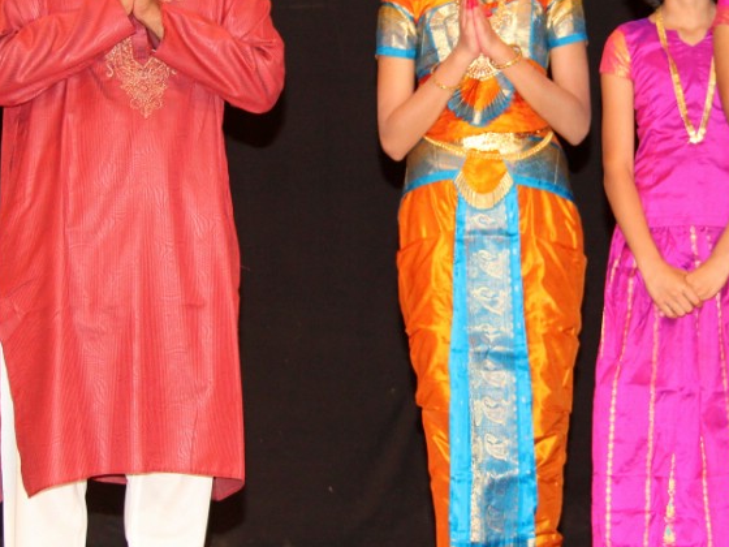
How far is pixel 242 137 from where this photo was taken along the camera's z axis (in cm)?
500

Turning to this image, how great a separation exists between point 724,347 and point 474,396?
0.60 m

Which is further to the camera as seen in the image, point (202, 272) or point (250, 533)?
point (250, 533)

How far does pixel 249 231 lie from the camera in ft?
16.4

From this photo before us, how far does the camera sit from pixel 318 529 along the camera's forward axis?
16.5 ft

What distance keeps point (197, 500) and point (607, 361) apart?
3.13 feet

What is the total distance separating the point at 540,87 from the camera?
3562 millimetres

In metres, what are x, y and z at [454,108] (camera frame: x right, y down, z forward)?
(0.21, -0.39, 3.69)

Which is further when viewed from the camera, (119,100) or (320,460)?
(320,460)

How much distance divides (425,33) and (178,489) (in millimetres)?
1212

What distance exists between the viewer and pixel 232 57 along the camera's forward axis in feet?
10.9

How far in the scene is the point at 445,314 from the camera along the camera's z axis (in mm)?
3693

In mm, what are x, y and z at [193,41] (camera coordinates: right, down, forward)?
(-351, -480, 3279)

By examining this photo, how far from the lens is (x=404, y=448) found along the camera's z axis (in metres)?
5.04

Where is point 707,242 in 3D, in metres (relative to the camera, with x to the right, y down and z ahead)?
(0.76, -0.07, 3.46)

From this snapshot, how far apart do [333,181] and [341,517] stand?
1.06 m

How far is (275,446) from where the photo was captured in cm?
501

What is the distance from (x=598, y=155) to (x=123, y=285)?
2.25 meters

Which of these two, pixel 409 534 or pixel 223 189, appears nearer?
pixel 223 189

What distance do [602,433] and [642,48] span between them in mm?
884

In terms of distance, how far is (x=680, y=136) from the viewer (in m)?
3.51
